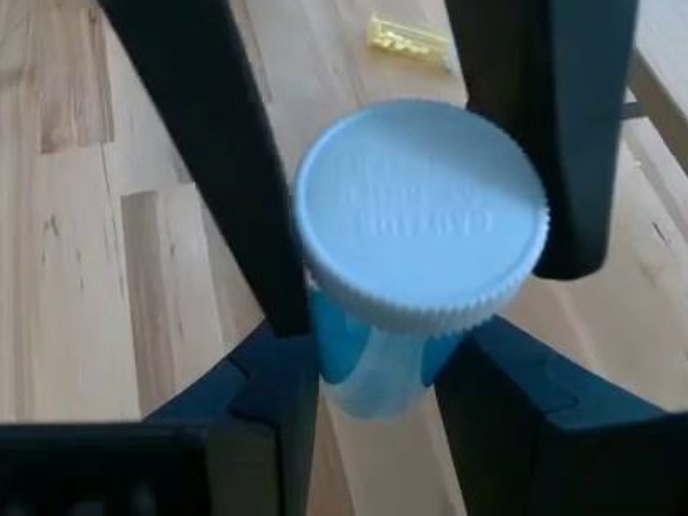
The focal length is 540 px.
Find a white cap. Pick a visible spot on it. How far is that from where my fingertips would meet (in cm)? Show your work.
Where the fingertips would meet: pixel (378, 309), depth ≈ 10.9 cm
White cap: pixel (421, 212), depth ≈ 5.5 cm
Forward = object depth - fingertip depth = 5.5 - 10.9 = -5.4 cm
Right of the fingertips ≈ -0.1 cm
Down from the fingertips ≈ -1.9 cm
Distance = √(forward² + right² + down²) = √((-5.4)² + (-0.1)² + (-1.9)²) = 5.7 cm
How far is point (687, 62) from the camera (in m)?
0.176
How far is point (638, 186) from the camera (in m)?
0.328
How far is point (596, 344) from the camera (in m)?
0.281
